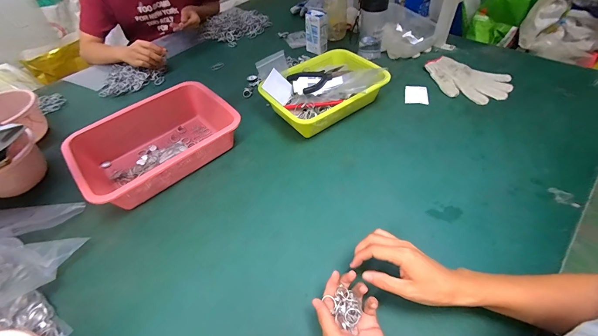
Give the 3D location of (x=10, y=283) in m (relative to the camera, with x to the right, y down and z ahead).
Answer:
(-0.472, 0.189, 0.467)

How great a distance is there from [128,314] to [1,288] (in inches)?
8.55

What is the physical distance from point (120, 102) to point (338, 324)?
77.9cm

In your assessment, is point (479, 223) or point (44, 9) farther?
point (44, 9)

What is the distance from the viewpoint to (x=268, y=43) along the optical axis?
979 mm

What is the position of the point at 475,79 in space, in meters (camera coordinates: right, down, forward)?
(0.454, -0.227, 0.732)

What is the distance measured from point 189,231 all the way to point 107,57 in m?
0.68

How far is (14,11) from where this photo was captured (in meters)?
1.40

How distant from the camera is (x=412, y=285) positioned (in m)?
0.33

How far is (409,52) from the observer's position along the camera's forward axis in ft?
2.80

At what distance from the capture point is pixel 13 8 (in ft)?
4.57

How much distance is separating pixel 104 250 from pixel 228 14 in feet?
2.92

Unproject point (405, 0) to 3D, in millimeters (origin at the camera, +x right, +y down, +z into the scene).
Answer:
(799, -1261, 2146)

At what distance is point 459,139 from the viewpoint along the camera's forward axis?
0.59 metres

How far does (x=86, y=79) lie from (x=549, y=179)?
1167mm

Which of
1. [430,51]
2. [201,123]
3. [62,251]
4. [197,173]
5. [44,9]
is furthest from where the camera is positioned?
[44,9]

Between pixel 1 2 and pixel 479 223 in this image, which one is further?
pixel 1 2

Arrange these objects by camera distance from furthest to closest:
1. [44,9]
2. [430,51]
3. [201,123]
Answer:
[44,9] > [430,51] > [201,123]

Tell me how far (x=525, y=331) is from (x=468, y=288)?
114mm

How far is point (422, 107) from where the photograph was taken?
2.222 feet

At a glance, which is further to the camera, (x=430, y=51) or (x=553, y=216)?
(x=430, y=51)

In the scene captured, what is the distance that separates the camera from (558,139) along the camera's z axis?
572 millimetres

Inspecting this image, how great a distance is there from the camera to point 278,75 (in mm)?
670
